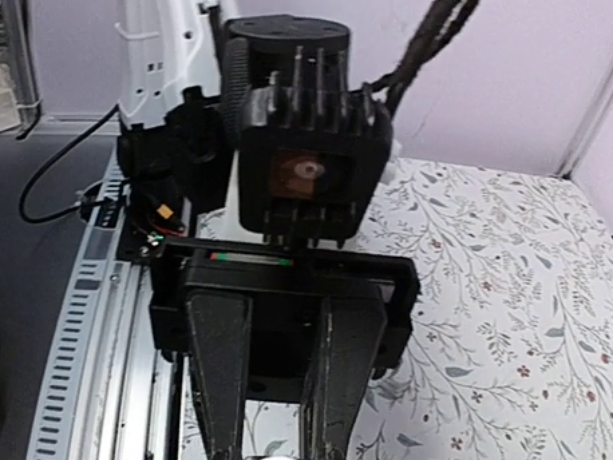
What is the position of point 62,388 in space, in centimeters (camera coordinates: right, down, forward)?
(-23.0, 15.1, 37.2)

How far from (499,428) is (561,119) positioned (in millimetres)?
626

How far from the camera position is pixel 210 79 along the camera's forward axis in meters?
0.269

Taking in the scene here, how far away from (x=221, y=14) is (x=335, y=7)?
1.327 feet

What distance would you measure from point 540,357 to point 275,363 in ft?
1.491

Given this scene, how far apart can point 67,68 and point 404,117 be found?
565 mm

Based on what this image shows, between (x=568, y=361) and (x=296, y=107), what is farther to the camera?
(x=568, y=361)

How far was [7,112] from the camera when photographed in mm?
613

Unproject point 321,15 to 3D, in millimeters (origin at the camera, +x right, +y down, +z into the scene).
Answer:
(26, -316, 622)

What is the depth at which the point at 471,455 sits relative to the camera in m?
0.398

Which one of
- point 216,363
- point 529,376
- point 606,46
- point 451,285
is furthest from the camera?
point 606,46

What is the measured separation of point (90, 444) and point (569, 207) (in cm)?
81.3

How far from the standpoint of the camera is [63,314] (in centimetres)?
42.8

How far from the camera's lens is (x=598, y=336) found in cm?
53.5

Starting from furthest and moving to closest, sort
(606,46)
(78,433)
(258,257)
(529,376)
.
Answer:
(606,46)
(529,376)
(78,433)
(258,257)

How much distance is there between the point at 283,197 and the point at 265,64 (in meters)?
0.092

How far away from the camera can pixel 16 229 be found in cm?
49.3

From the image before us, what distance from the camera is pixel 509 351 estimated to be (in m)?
0.497

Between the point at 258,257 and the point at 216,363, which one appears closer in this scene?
the point at 216,363

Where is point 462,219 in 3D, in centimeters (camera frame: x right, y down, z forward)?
(23.2, -1.5, 65.4)

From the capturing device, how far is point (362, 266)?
0.170 meters

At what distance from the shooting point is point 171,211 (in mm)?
485

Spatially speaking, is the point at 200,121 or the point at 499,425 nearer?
the point at 200,121
